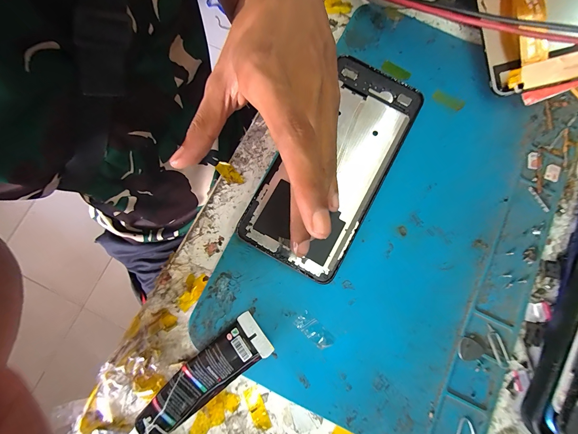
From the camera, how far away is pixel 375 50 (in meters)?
0.215

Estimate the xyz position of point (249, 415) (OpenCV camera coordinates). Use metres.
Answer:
(-0.025, 0.125, 0.168)

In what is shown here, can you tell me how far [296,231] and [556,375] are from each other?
0.169m

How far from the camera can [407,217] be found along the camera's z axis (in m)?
0.190

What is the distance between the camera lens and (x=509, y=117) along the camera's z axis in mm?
204

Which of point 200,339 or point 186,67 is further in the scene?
point 186,67

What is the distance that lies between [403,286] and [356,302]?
3.4cm

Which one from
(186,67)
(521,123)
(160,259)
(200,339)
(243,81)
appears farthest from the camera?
(160,259)

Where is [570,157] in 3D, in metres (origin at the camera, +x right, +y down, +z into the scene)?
(0.209, -0.045, 0.199)

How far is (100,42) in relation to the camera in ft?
0.639

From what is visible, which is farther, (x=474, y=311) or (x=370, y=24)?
(x=370, y=24)

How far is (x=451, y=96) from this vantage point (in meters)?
0.206

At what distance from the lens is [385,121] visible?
7.80 inches

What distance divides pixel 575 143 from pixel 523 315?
0.447 feet

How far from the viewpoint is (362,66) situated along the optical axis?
0.204 metres

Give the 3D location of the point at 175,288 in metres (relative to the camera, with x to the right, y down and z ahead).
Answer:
(-0.076, 0.048, 0.180)

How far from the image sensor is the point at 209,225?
0.188 meters

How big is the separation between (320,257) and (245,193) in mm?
70

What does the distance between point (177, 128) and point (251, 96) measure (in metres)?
0.231

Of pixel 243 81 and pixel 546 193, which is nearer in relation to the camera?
pixel 243 81

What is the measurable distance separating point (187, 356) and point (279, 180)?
131mm

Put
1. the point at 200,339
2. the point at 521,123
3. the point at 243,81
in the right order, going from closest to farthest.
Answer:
the point at 243,81, the point at 200,339, the point at 521,123

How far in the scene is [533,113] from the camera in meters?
0.206
